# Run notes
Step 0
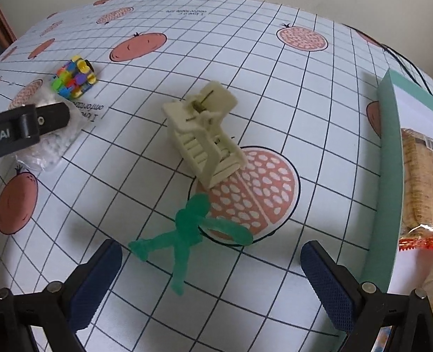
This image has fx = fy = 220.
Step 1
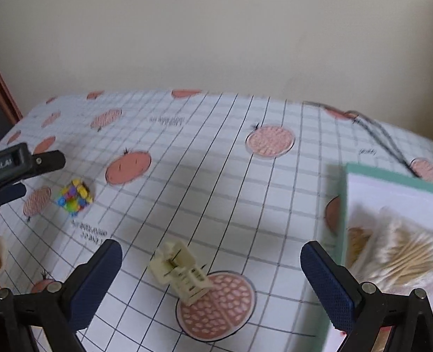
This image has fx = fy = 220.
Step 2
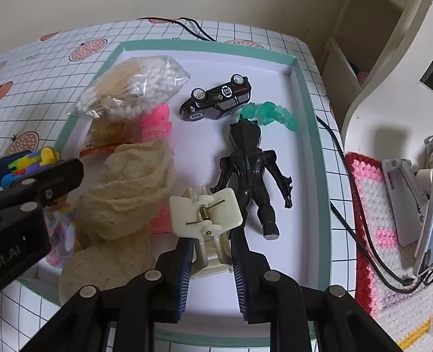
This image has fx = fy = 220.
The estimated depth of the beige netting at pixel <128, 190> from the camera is 10.4 cm.
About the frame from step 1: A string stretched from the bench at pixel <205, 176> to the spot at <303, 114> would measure 19.1 cm.
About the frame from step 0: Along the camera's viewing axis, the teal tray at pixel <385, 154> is 13.0 cm out.
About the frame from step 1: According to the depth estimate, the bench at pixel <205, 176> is 25.7 cm from the camera.
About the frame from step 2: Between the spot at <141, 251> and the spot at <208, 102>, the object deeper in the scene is the spot at <208, 102>.
